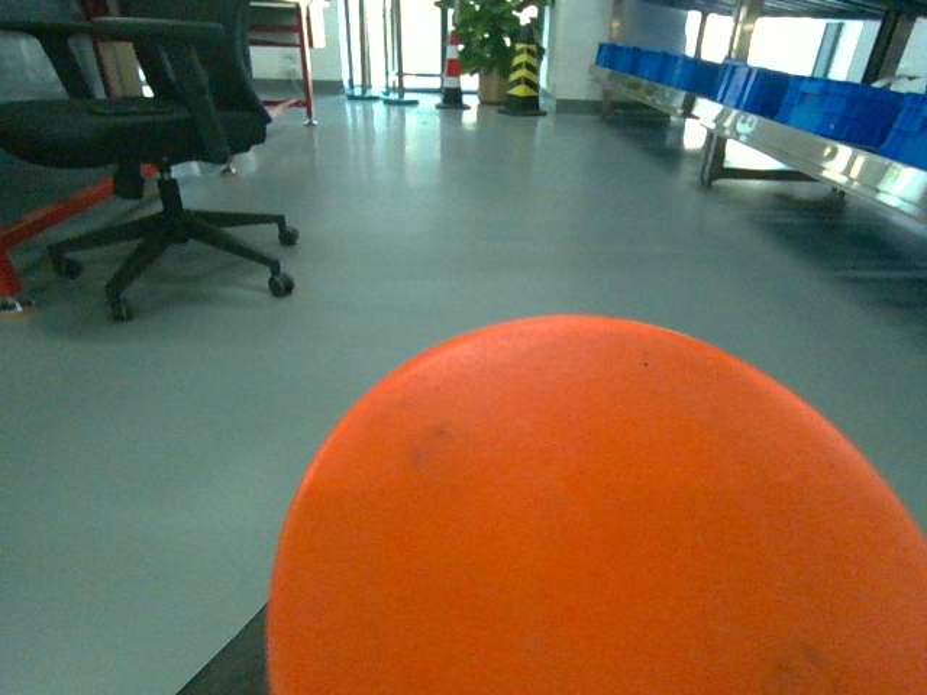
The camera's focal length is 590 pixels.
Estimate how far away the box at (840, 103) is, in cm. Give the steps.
Actual size: about 14.5 cm
Edges: (831, 137), (846, 83)
Size in the image = sqrt((846 - 831)^2 + (137 - 83)^2) = 56 px
Distance = focal length * actual size / size in the image = 590 * 14.5 / 56 = 152.8 cm
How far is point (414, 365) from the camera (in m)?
0.101
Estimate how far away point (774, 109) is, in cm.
194.9
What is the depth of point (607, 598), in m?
0.073
